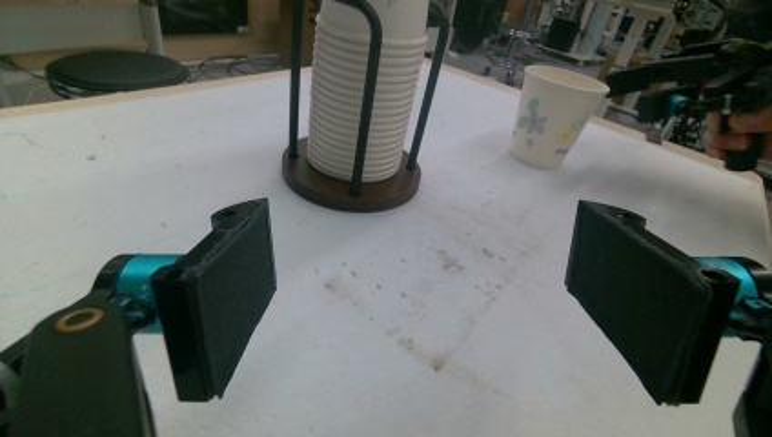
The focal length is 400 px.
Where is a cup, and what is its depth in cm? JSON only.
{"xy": [556, 115], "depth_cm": 34.9}
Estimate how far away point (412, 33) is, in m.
0.24
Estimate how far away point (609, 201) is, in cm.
35.3
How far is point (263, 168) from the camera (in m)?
0.30
